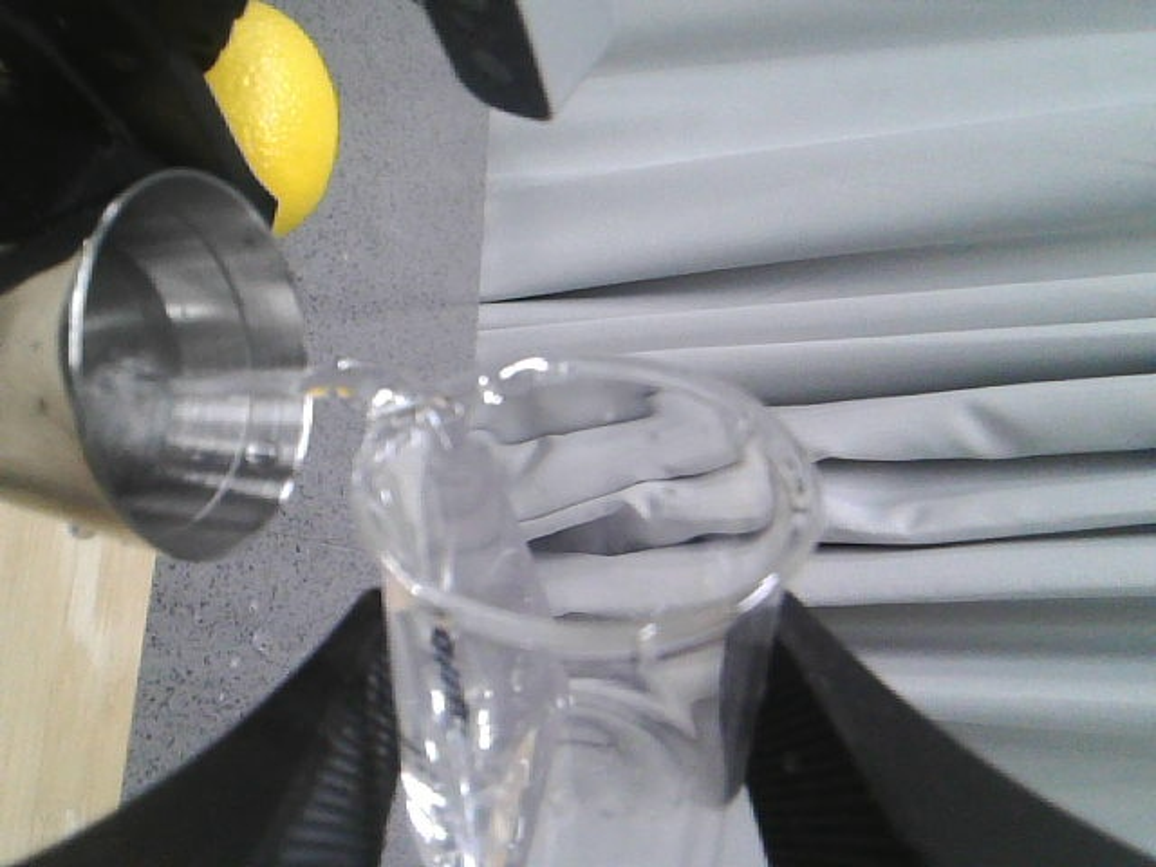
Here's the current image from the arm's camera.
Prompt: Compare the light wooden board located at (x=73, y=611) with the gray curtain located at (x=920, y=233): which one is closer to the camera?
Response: The light wooden board.

